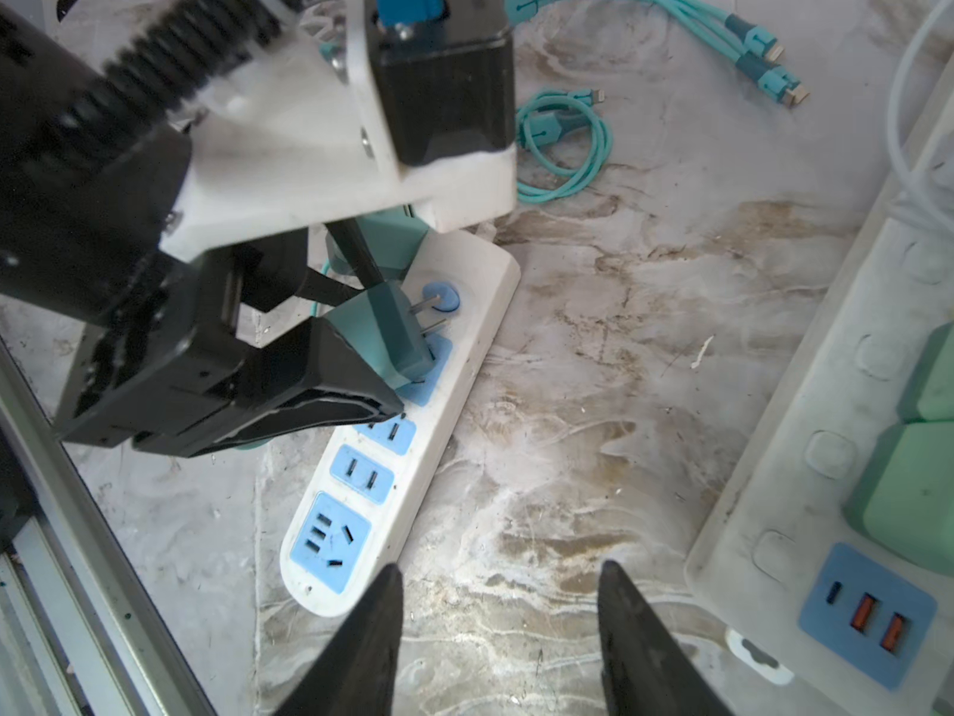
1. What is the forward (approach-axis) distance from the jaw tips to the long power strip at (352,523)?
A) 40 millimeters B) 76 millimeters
B
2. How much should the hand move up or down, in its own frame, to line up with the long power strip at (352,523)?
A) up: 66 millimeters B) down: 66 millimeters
B
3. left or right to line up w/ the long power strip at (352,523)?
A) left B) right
A
